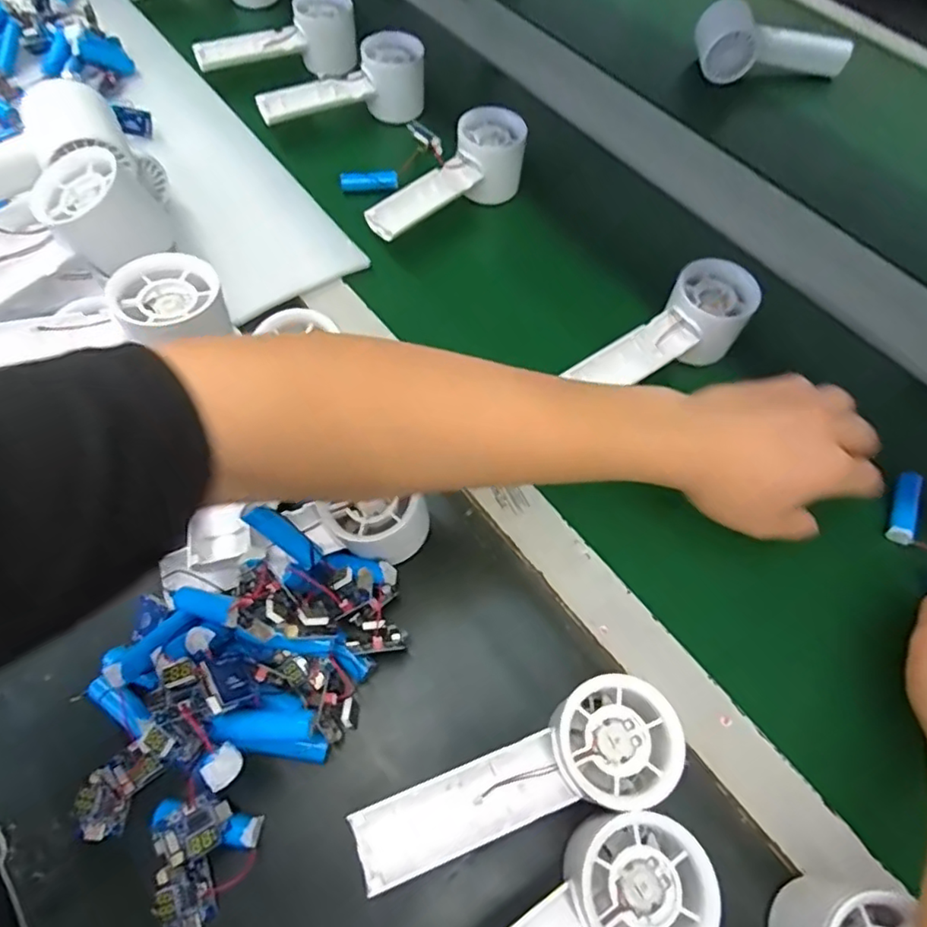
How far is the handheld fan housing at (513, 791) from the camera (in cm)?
29.2
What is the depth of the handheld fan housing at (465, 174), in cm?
50.8
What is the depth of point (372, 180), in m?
0.53
